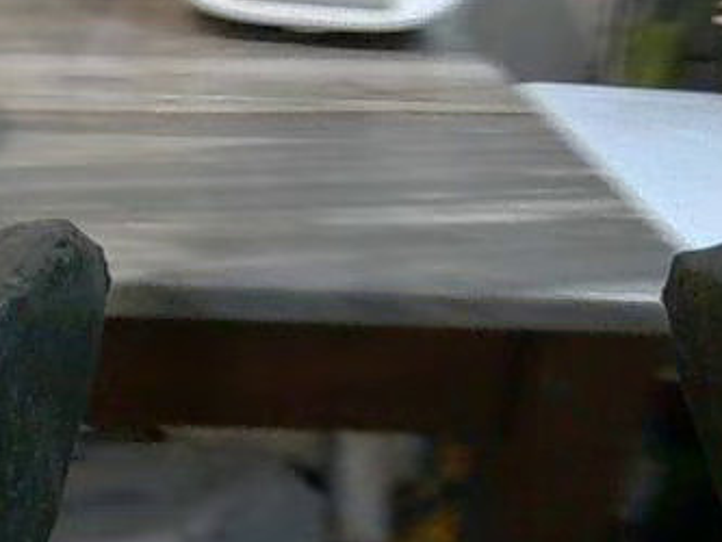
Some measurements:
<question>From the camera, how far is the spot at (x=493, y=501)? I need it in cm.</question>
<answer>43.6 cm</answer>
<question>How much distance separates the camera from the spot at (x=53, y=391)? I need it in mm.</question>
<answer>84 mm</answer>
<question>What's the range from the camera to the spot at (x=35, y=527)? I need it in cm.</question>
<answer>8.2 cm</answer>
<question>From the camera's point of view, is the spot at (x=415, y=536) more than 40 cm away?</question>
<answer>yes</answer>
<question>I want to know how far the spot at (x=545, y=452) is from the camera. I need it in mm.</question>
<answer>409 mm</answer>
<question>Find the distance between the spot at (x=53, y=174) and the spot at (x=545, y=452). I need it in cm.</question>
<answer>25.9 cm</answer>
